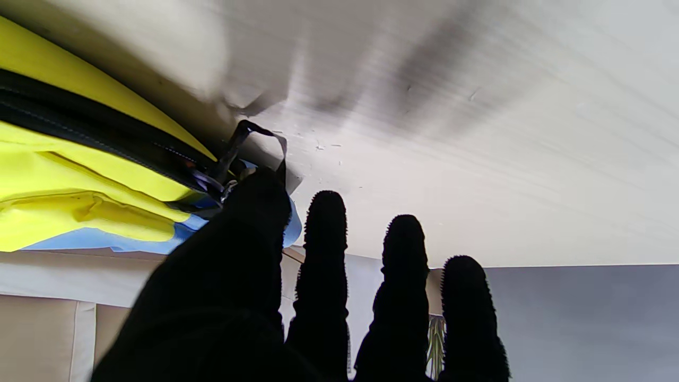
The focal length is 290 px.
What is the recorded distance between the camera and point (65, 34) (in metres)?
0.112

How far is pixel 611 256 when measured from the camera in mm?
363

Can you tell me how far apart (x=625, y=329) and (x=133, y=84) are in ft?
2.795

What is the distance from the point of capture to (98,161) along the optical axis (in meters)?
0.134

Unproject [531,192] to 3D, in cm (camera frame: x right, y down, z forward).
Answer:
(14.5, -0.3, 20.2)

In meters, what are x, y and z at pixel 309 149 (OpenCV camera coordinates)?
(-0.010, -0.030, 0.182)

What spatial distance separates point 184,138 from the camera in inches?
5.44

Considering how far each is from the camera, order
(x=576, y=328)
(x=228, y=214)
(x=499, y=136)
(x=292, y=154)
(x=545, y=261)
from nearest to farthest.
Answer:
(x=228, y=214) → (x=499, y=136) → (x=292, y=154) → (x=545, y=261) → (x=576, y=328)

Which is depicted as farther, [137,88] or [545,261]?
[545,261]

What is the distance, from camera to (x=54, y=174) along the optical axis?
146 mm

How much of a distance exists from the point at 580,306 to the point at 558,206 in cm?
59.2

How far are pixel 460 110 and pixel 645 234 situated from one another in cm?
28.1

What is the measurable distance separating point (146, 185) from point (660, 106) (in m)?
0.230

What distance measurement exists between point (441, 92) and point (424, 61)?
19 millimetres

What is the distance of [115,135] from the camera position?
0.115m

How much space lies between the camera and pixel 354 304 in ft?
2.407

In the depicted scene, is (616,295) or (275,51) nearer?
(275,51)

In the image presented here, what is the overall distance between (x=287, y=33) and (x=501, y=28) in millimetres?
67

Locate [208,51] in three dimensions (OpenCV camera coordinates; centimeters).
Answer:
(-4.5, -5.6, 11.1)

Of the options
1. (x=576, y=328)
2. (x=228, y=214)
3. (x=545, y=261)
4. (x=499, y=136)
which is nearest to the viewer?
(x=228, y=214)

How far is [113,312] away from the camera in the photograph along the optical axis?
53.3cm

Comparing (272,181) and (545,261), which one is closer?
(272,181)

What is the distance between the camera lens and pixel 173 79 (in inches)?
5.18
